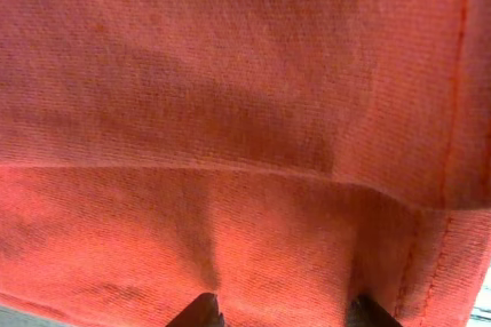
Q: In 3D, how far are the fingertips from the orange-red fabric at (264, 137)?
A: Looks like 0.045 m.
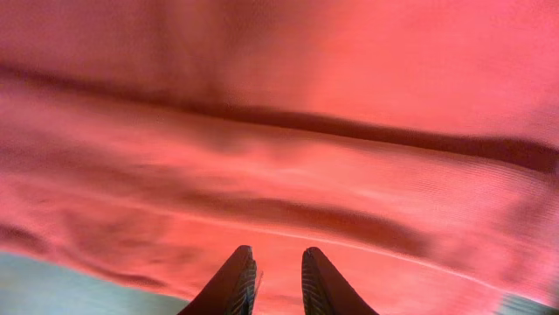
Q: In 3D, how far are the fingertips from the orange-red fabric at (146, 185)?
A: Looks like 0.086 m.
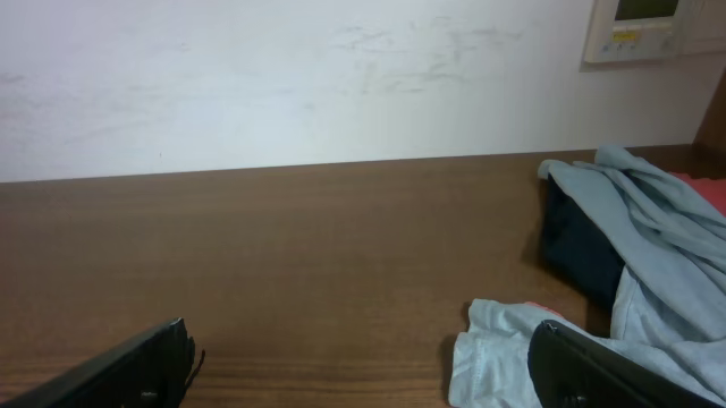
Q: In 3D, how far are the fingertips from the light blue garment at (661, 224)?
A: Looks like 0.398 m.
